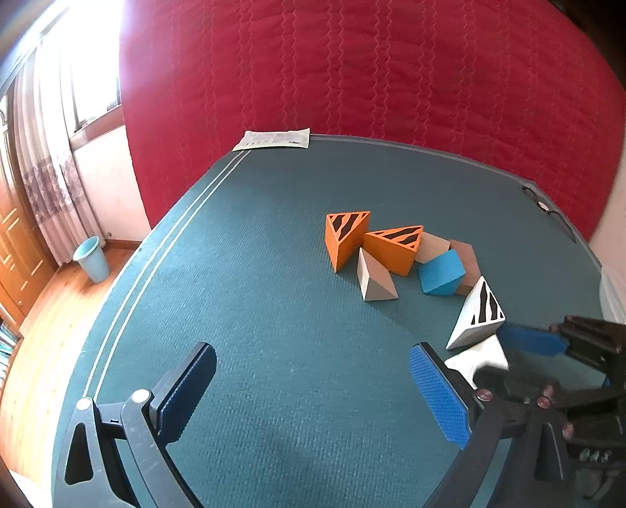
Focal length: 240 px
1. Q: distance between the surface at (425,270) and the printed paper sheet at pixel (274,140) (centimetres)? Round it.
40 cm
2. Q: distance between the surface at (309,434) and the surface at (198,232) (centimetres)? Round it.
22 cm
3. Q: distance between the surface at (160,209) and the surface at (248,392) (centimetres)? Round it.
80 cm
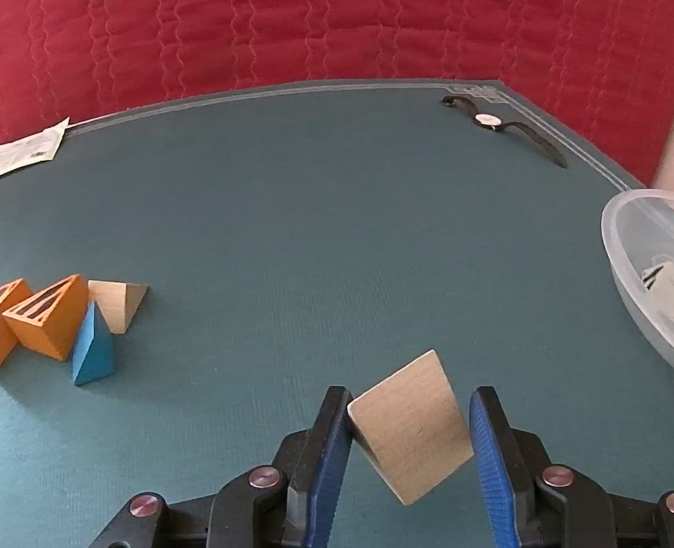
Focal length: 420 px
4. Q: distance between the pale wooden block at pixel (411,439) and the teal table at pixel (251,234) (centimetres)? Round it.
20 cm
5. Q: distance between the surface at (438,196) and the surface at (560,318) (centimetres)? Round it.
14 cm
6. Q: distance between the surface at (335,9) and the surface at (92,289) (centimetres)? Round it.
46 cm
